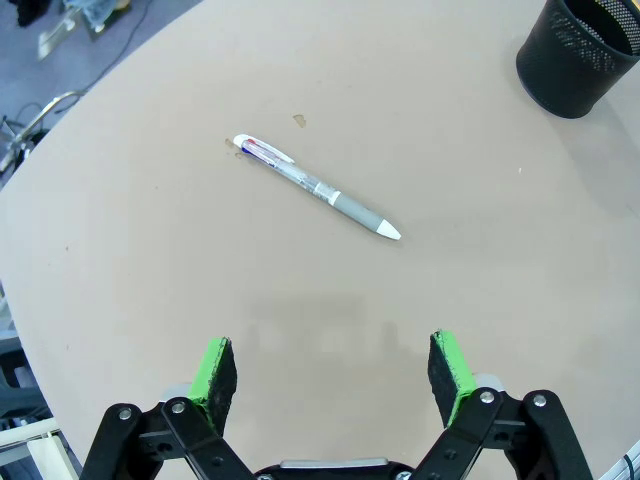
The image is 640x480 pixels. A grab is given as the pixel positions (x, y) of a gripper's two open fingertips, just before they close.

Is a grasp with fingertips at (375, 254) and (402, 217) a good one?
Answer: No

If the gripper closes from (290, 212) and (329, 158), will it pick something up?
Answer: Yes

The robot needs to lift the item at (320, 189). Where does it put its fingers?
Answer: [[299, 204], [324, 167]]

